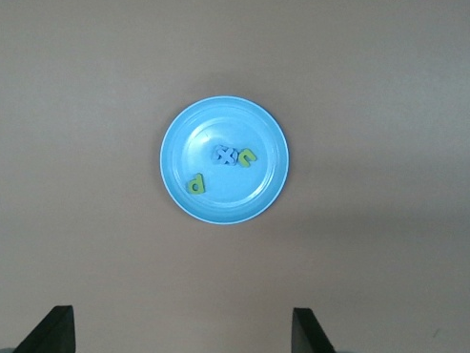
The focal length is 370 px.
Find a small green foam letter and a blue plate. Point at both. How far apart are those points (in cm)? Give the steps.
Small green foam letter: at (195, 185), depth ~ 59.8 cm
Blue plate: at (225, 161), depth ~ 59.2 cm
Gap in the image plane ~ 6.1 cm
Depth gap = 59.8 - 59.2 = 0.6 cm
Straight-line distance = sqrt(gap in the image plane**2 + depth gap**2) = sqrt(6.1**2 + 0.6**2) = 6.1 cm
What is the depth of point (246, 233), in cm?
61.1
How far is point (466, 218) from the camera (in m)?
0.59
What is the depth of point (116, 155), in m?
0.61
